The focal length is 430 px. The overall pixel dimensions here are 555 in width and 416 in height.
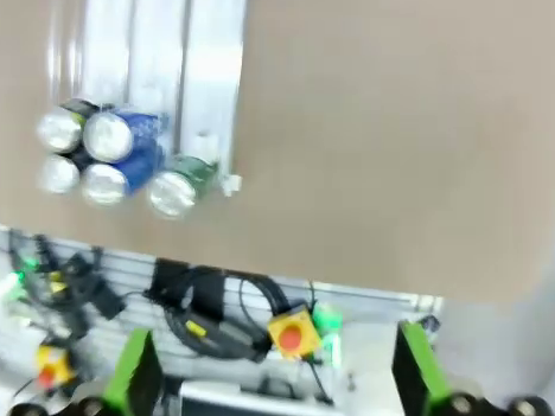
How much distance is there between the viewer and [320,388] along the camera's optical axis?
0.824 metres

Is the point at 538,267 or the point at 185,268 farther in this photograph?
the point at 185,268

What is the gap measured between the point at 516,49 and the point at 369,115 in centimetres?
22.1

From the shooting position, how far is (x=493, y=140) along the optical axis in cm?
51.7

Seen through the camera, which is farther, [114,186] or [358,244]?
[358,244]

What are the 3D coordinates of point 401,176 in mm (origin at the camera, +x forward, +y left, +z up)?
(545, -161, 41)

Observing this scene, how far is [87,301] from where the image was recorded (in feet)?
2.646

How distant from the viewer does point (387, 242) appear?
1.894 feet

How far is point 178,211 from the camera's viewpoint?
43.3cm

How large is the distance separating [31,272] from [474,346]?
66.04 inches

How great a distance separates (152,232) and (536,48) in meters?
0.594

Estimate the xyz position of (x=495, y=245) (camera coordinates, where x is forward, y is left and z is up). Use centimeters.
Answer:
(56.4, -31.2, -5.6)

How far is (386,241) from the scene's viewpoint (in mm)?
576

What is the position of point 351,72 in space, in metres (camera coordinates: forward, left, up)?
(0.507, -0.091, 0.166)

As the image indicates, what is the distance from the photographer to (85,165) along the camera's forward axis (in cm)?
46.7

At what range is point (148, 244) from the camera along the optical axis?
2.007 feet

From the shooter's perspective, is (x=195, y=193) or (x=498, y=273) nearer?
(x=195, y=193)

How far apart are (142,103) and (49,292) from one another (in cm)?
52.0

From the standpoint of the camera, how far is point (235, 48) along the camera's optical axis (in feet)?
1.645

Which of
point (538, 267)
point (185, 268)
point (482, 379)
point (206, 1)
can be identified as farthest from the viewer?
point (482, 379)

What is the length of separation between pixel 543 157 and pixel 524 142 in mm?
39

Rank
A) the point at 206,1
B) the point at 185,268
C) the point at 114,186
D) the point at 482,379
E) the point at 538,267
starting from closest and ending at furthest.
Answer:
the point at 114,186 → the point at 206,1 → the point at 538,267 → the point at 185,268 → the point at 482,379

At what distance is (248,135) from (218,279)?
32.0 cm
